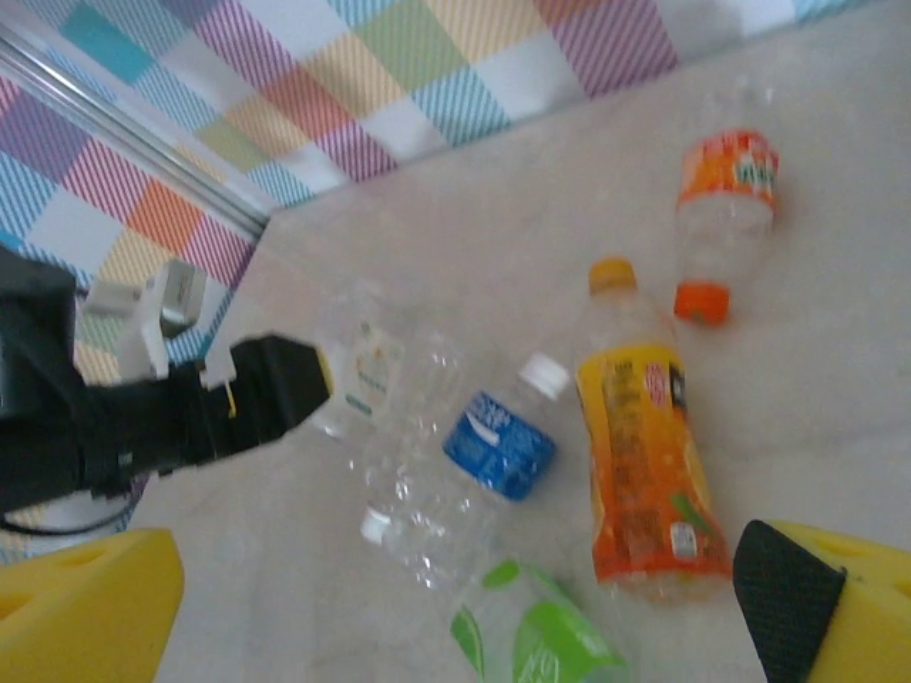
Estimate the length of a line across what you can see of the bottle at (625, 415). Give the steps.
Actual size ≈ 20.3 cm
Opposite edges: (590, 272), (671, 600)
Size in pixels = √((671 − 590)² + (600 − 272)²) = 338 px
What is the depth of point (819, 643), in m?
0.073
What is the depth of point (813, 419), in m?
0.291
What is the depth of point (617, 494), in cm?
27.7
